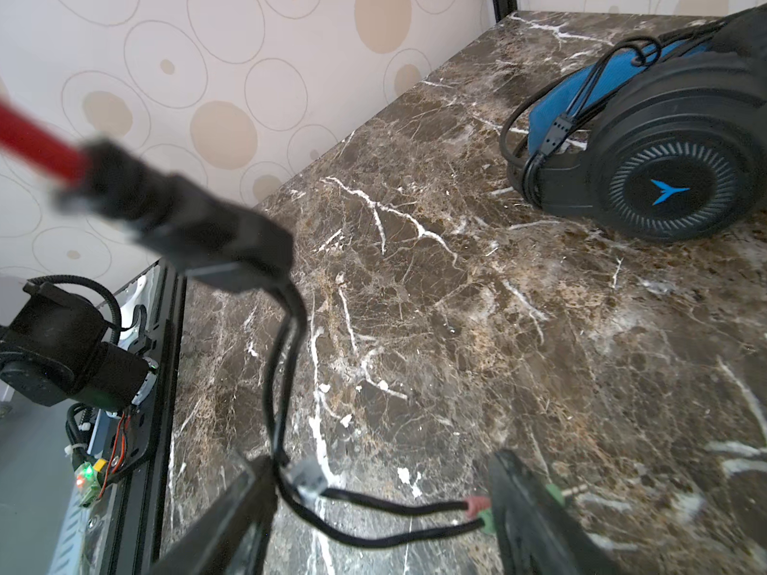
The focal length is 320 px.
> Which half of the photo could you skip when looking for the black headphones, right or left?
left
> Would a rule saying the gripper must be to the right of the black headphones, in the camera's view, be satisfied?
no
